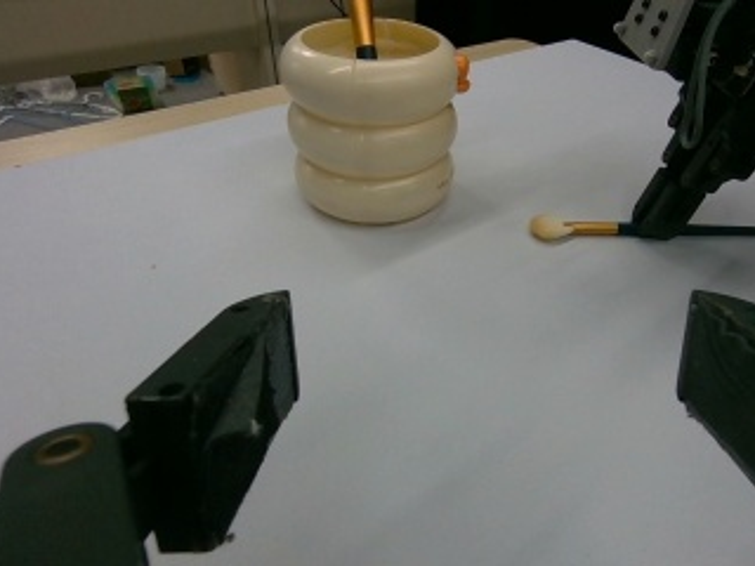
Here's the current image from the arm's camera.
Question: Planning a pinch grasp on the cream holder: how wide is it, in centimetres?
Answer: 9.7 centimeters

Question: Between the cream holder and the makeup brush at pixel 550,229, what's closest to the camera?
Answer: the cream holder

